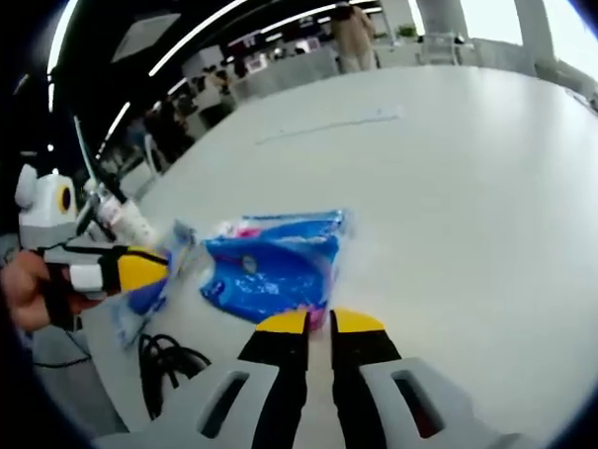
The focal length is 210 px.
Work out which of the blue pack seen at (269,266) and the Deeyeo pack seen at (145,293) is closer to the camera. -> blue pack
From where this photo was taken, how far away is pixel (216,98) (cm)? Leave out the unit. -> 277.7
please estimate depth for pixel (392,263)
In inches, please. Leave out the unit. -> 5.6
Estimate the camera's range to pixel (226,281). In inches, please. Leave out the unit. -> 7.1
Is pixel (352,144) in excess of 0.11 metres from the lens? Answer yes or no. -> yes
